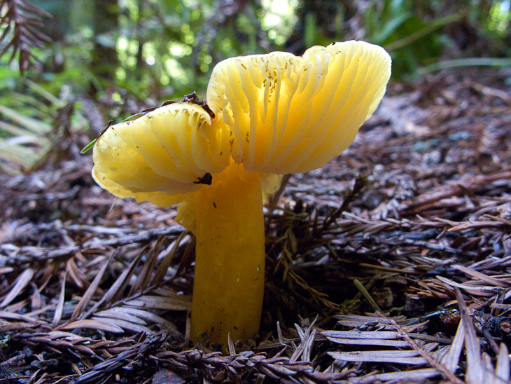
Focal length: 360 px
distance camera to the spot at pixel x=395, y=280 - 7.8 cm
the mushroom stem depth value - 8.1 cm
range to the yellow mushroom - 7.6 cm
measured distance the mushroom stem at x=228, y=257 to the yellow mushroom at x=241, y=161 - 2.2 cm
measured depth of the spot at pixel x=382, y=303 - 7.5 cm
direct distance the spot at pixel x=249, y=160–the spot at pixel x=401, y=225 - 4.7 cm
